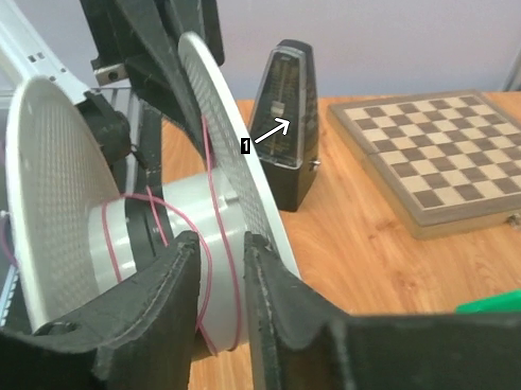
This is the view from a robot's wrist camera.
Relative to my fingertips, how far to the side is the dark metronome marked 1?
About 2.3 in to the right, I think.
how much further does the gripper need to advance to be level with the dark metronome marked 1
12.7 in.
